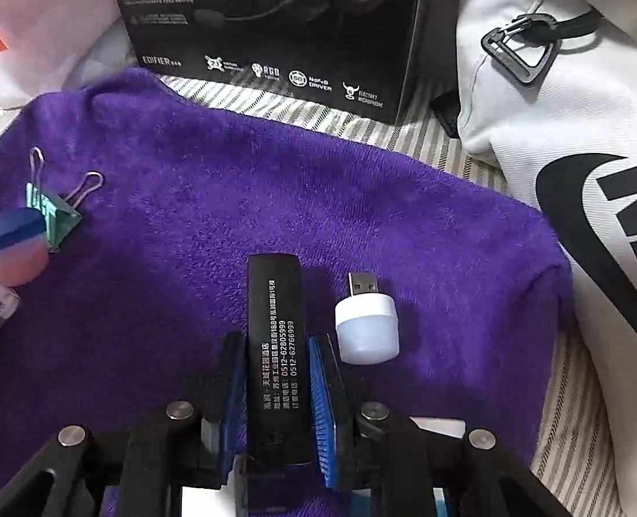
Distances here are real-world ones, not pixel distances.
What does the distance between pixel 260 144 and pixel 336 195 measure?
0.042m

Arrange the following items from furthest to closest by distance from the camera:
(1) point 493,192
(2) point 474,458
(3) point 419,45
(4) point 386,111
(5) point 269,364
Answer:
(4) point 386,111
(3) point 419,45
(1) point 493,192
(5) point 269,364
(2) point 474,458

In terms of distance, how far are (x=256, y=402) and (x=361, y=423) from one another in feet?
0.143

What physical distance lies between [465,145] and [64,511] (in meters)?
0.220

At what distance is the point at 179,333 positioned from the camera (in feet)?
0.454

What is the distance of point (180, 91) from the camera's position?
226mm

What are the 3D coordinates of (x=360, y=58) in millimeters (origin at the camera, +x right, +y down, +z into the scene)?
(26, -111, 175)

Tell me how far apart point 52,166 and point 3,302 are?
105mm

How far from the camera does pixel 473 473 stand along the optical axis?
0.195 feet

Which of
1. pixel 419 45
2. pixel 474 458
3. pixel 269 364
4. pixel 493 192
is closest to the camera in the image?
pixel 474 458

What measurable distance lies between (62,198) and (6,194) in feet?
0.179

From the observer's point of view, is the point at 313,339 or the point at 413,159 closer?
the point at 313,339

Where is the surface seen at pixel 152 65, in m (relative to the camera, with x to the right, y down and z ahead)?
(-0.128, -0.155, 0.228)

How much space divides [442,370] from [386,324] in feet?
0.122

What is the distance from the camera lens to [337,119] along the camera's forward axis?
21.0 centimetres

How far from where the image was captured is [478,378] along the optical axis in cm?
12.8

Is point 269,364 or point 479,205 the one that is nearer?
point 269,364

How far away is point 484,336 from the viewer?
13.3cm

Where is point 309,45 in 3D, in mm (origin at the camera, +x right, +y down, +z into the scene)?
(-2, -123, 177)

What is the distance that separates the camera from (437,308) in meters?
0.146

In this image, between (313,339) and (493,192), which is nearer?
(313,339)

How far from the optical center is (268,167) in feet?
0.531

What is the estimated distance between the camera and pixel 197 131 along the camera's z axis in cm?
16.1
